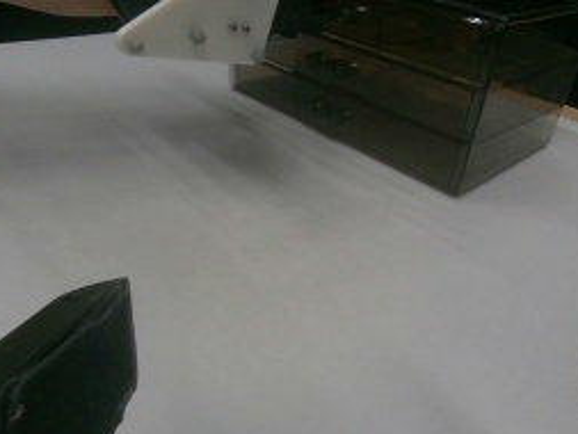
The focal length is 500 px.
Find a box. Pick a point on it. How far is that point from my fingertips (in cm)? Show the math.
Where the fingertips would meet: at (348, 312), depth: about 11.2 cm
Box: at (430, 81), depth: about 29.0 cm
Ahead = object depth - fingertip depth = 29.0 - 11.2 = 17.8 cm
Right of the fingertips: about 6.3 cm
Down from the fingertips: about -12.2 cm
Straight-line distance = sqrt(ahead^2 + right^2 + down^2) = sqrt(17.8^2 + 6.3^2 + (-12.2)^2) = 22.5 cm
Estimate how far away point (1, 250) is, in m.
0.24
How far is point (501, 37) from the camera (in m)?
0.26
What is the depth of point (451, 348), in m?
0.21
